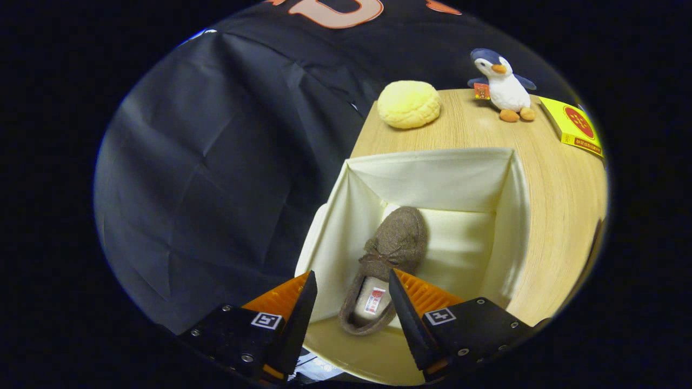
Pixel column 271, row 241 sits 626 mm from the camera.
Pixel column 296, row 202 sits 718 mm from the camera.
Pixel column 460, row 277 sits 204 mm from the camera.
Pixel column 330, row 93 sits 658 mm from the camera.
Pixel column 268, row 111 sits 566 mm from the camera.
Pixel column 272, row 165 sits 618 mm from the camera.
